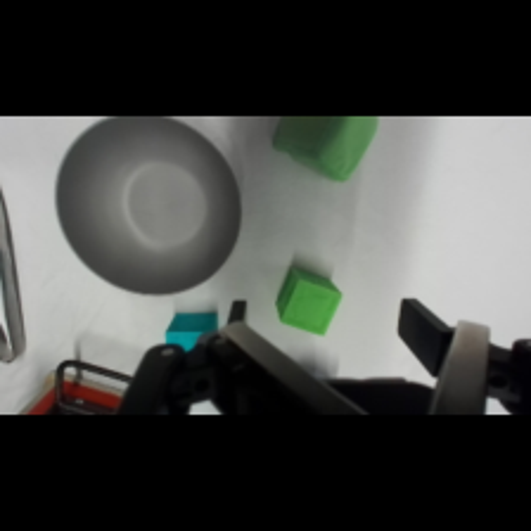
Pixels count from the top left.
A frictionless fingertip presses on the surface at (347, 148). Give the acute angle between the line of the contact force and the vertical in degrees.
35
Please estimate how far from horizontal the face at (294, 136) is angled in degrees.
43
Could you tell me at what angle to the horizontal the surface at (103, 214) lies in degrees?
56
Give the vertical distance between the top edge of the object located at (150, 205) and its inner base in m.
0.056
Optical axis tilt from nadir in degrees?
15
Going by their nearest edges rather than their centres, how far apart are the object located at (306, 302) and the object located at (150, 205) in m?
0.077
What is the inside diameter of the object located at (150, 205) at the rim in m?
0.166
